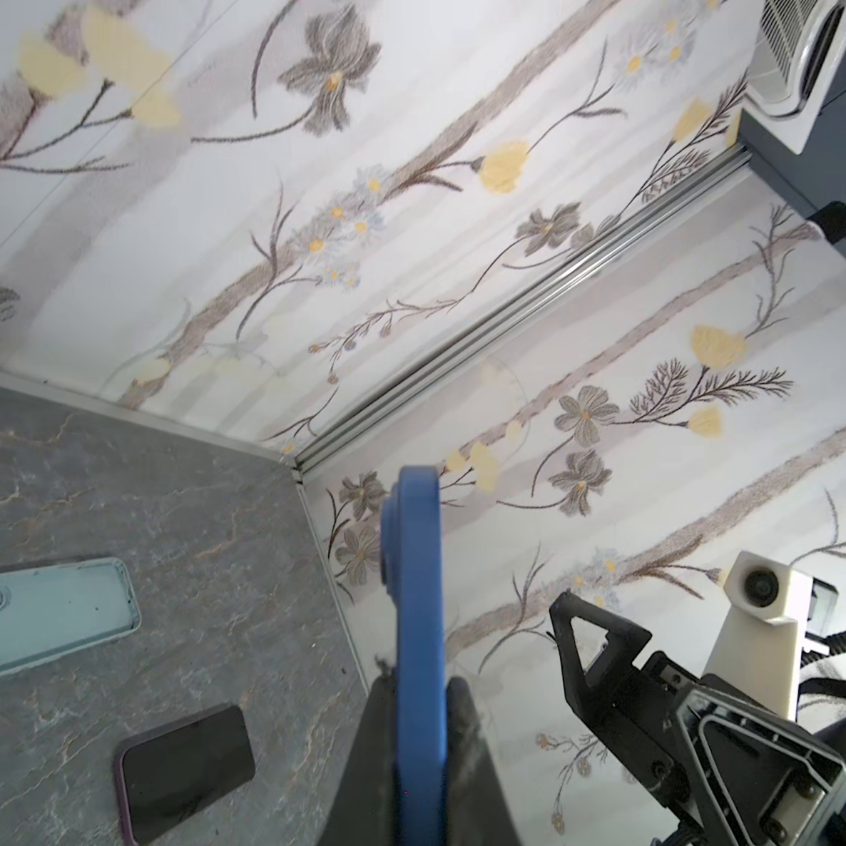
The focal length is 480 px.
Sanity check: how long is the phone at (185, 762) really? 13.8 centimetres
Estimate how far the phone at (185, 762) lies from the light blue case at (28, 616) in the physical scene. 18.8 centimetres
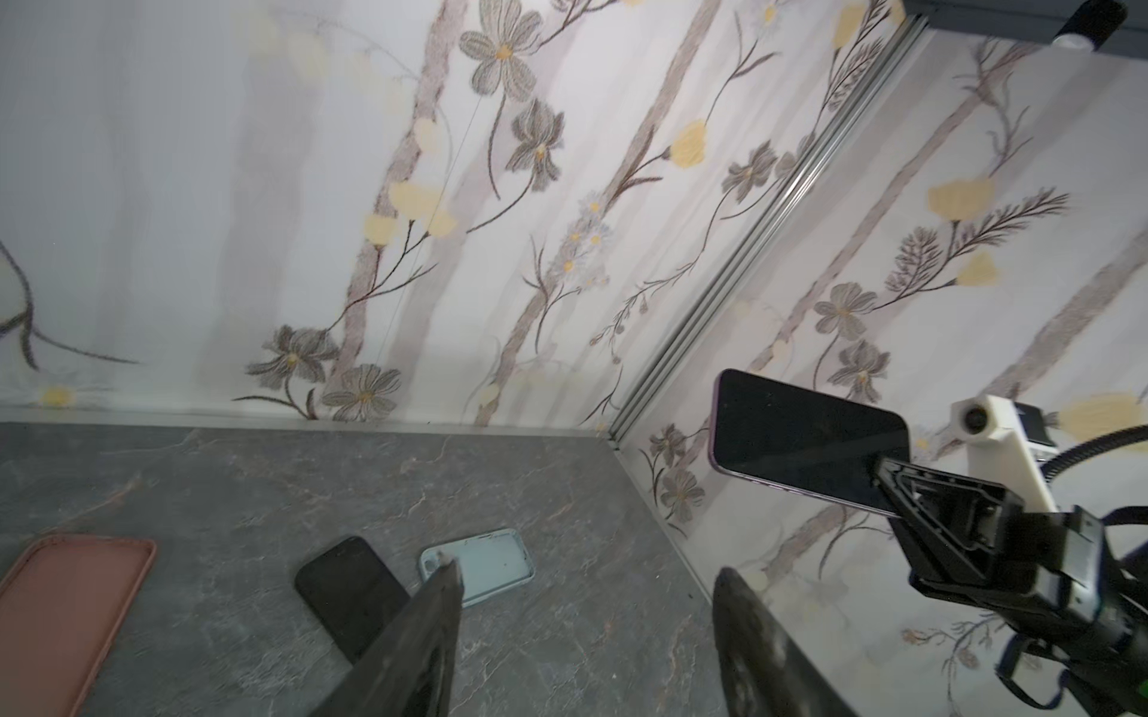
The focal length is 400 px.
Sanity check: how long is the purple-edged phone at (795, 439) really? 11.7 centimetres
